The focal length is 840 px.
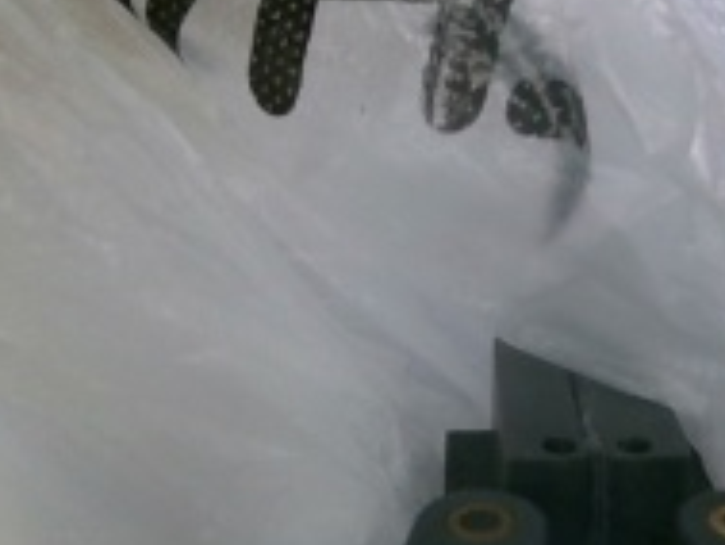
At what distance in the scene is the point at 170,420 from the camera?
0.14m

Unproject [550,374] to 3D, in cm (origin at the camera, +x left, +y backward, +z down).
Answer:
(-2.3, -9.8, 1.2)

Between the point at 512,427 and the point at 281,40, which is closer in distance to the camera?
the point at 512,427

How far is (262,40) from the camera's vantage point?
0.502ft

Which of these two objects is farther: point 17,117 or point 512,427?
point 17,117

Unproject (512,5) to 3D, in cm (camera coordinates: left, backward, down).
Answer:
(-2.4, -13.5, -4.3)

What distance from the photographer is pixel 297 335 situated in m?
0.14

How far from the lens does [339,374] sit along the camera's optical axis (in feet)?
0.45

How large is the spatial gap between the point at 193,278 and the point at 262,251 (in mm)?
13

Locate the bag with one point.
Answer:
[308,9]

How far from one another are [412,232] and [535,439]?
6.3cm

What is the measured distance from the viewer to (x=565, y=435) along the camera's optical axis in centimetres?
8.1

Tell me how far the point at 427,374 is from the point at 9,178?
90mm

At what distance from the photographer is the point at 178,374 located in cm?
14.2

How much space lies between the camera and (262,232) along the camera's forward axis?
0.15m

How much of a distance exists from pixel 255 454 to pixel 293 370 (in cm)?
1.5

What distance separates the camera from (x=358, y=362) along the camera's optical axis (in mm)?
139
